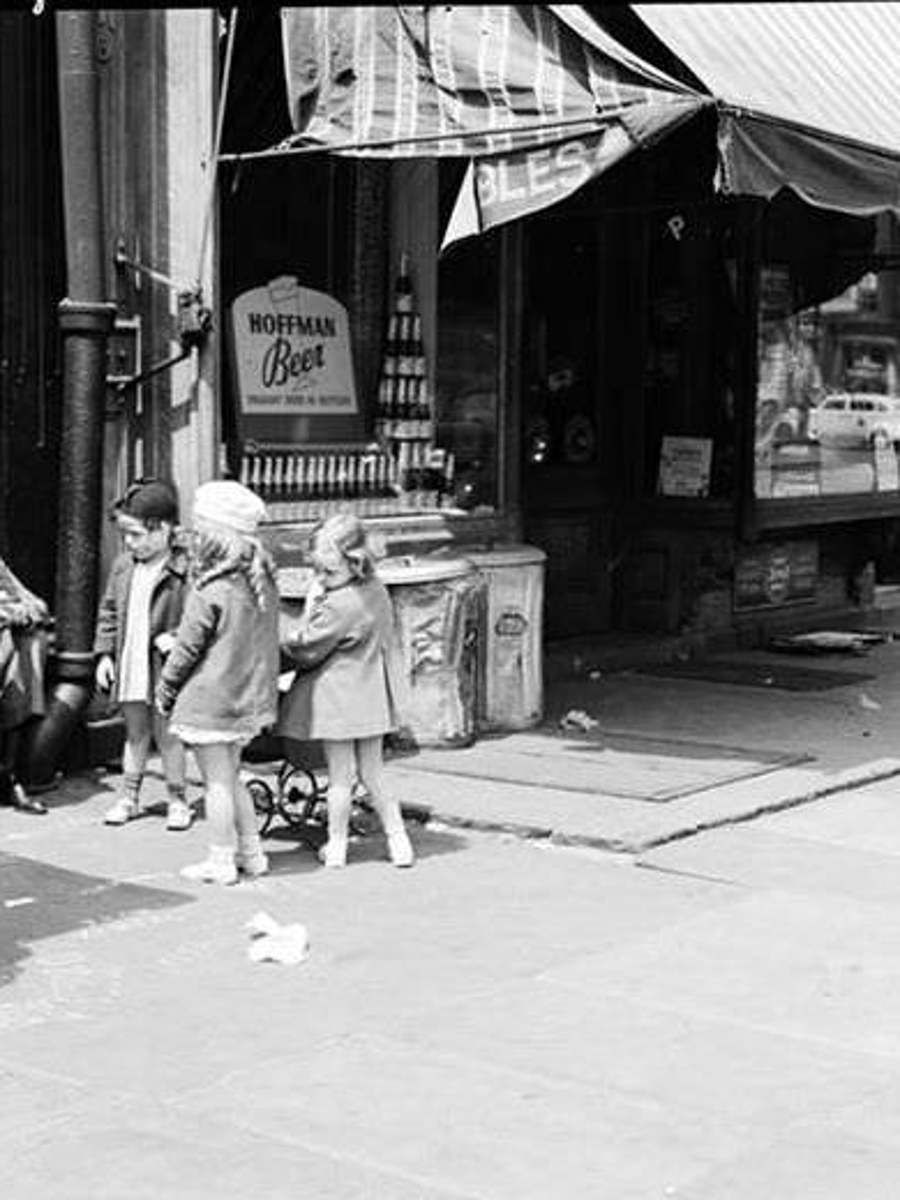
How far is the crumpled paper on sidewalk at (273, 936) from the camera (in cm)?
658.2
